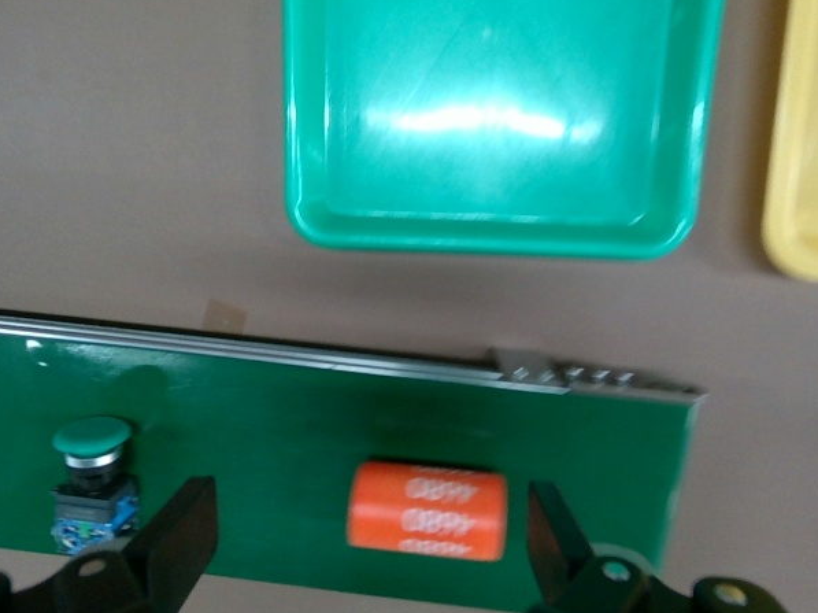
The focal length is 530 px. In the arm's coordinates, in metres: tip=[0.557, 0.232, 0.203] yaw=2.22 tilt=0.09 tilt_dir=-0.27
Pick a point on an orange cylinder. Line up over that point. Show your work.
Orange cylinder: at (422, 510)
Going straight down, the gripper lands at: (415, 334)
Gap right in the image ≈ 0.007 m
Gap up in the image ≈ -0.075 m
Image right, in the arm's axes = (cos(yaw), sin(yaw)) = (cos(2.22), sin(2.22)) = (-0.605, 0.797)
Image up, in the arm's axes = (-sin(yaw), cos(yaw)) = (-0.797, -0.605)
Move = gap right × image right + gap up × image up = 0.007 × (-0.605, 0.797) + (-0.075) × (-0.797, -0.605) = (0.056, 0.051) m
Target = tip + move = (0.557, 0.232) + (0.056, 0.051) = (0.613, 0.283) m
Length of the move = √(0.056² + 0.051²) = 0.076 m
Lined up before moving (within 0.02 m)? 0.076 ≥ 0.02, so no
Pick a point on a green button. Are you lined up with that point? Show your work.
Green button: at (89, 436)
Going straight down, the gripper lands at: (415, 334)
Gap right in the image ≈ -0.190 m
Gap up in the image ≈ -0.043 m
Image right, in the arm's axes = (cos(yaw), sin(yaw)) = (cos(2.22), sin(2.22)) = (-0.605, 0.797)
Image up, in the arm's axes = (-sin(yaw), cos(yaw)) = (-0.797, -0.605)
Move = gap right × image right + gap up × image up = -0.190 × (-0.605, 0.797) + (-0.043) × (-0.797, -0.605) = (0.149, -0.125) m
Target = tip + move = (0.557, 0.232) + (0.149, -0.125) = (0.706, 0.107) m
Length of the move = √(0.149² + (-0.125)²) = 0.194 m
Lined up (within 0.02 m)? 0.194 ≥ 0.02, so no
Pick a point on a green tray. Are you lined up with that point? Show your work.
Green tray: at (477, 110)
Going straight down, the gripper lands at: (415, 334)
Gap right in the image ≈ 0.042 m
Gap up in the image ≈ 0.148 m
Image right, in the arm's axes = (cos(yaw), sin(yaw)) = (cos(2.22), sin(2.22)) = (-0.605, 0.797)
Image up, in the arm's axes = (-sin(yaw), cos(yaw)) = (-0.797, -0.605)
Move = gap right × image right + gap up × image up = 0.042 × (-0.605, 0.797) + 0.148 × (-0.797, -0.605) = (-0.143, -0.056) m
Target = tip + move = (0.557, 0.232) + (-0.143, -0.056) = (0.414, 0.176) m
Length of the move = √((-0.143)² + (-0.056)²) = 0.154 m
Lined up (within 0.02 m)? 0.154 ≥ 0.02, so no
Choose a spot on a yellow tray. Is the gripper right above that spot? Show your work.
Yellow tray: at (806, 206)
Going straight down, the gripper lands at: (415, 334)
Gap right in the image ≈ 0.250 m
Gap up in the image ≈ 0.085 m
Image right, in the arm's axes = (cos(yaw), sin(yaw)) = (cos(2.22), sin(2.22)) = (-0.605, 0.797)
Image up, in the arm's axes = (-sin(yaw), cos(yaw)) = (-0.797, -0.605)
Move = gap right × image right + gap up × image up = 0.250 × (-0.605, 0.797) + 0.085 × (-0.797, -0.605) = (-0.219, 0.148) m
Target = tip + move = (0.557, 0.232) + (-0.219, 0.148) = (0.338, 0.380) m
Length of the move = √((-0.219)² + 0.148²) = 0.264 m
Lined up (within 0.02 m)? 0.264 ≥ 0.02, so no
